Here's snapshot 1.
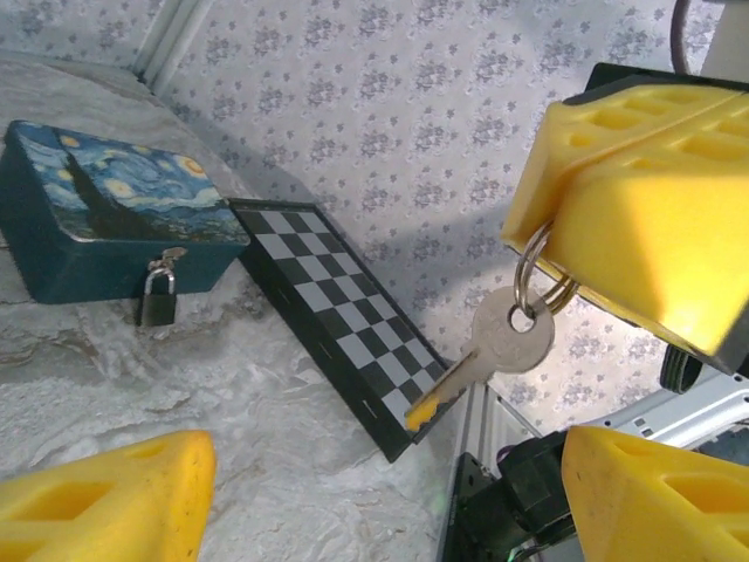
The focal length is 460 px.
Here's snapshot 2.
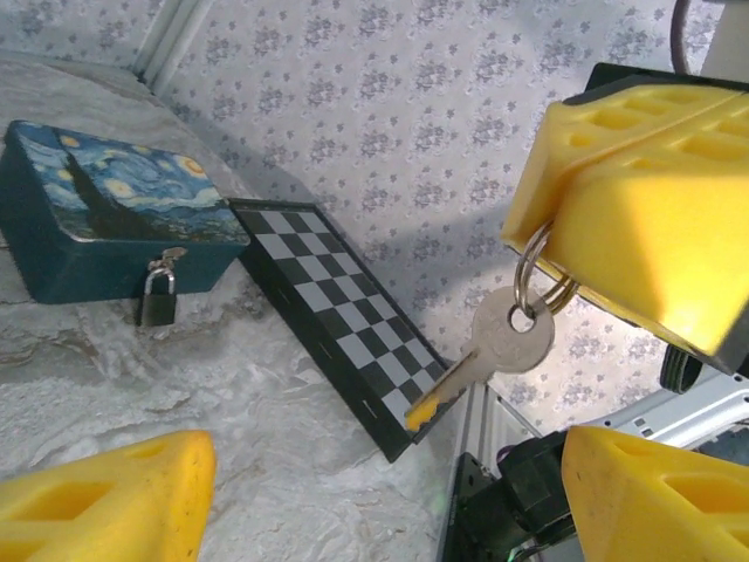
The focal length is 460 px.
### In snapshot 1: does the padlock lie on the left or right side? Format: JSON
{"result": "left"}

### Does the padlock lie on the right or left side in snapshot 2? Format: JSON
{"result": "left"}

